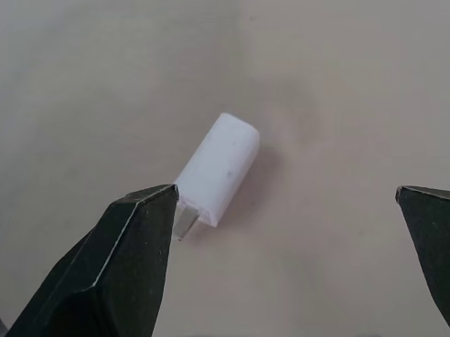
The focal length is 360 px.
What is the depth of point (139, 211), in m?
0.074
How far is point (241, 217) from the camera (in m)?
0.187
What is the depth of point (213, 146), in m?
0.175
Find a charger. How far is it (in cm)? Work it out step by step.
Position in the image: (217, 169)
Edge pixels: (186, 166), (233, 194)
Apparent size = √((233 − 186)² + (194 − 166)²) = 55 px
Physical size ≈ 2.6 cm
Depth = focal length × physical size ÷ apparent size = 360 × 2.6 ÷ 55 = 17.0 cm
